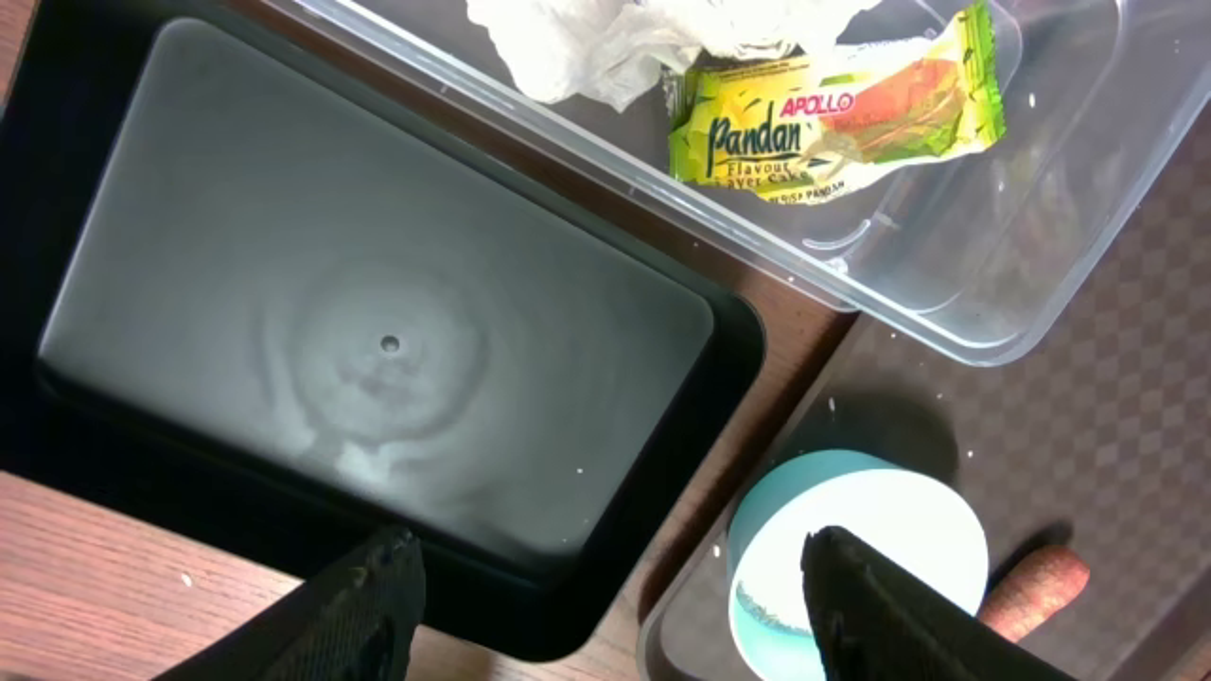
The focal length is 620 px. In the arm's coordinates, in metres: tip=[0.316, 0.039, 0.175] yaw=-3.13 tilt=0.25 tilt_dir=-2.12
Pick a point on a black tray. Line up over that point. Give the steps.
Black tray: at (381, 341)
Where the gripper would land: (552, 315)
Error right in the picture ≈ -0.075 m
Error up in the picture ≈ -0.010 m
Picture right, in the arm's axes = (cos(yaw), sin(yaw)) = (cos(-3.13), sin(-3.13)) = (-1.000, -0.012)
Picture up, in the arm's axes = (-sin(yaw), cos(yaw)) = (0.012, -1.000)
Move = error right · picture right + error up · picture up = -0.075 · (-1.000, -0.012) + (-0.010) · (0.012, -1.000) = (0.075, 0.011) m
Goal = tip + move = (0.316, 0.039) + (0.075, 0.011) = (0.391, 0.050) m
Distance to move = √(0.075² + 0.011²) = 0.076 m
Lined up to begin with (within 0.02 m)? 0.076 ≥ 0.02, so no
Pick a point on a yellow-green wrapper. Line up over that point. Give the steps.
Yellow-green wrapper: at (833, 122)
Where the gripper would land: (552, 315)
Error right in the picture ≈ 0.114 m
Error up in the picture ≈ 0.084 m
Picture right, in the arm's axes = (cos(yaw), sin(yaw)) = (cos(-3.13), sin(-3.13)) = (-1.000, -0.012)
Picture up, in the arm's axes = (-sin(yaw), cos(yaw)) = (0.012, -1.000)
Move = error right · picture right + error up · picture up = 0.114 · (-1.000, -0.012) + 0.084 · (0.012, -1.000) = (-0.113, -0.085) m
Goal = tip + move = (0.316, 0.039) + (-0.113, -0.085) = (0.203, -0.046) m
Distance to move = √((-0.113)² + (-0.085)²) = 0.141 m
Lined up to begin with (within 0.02 m)? 0.141 ≥ 0.02, so no
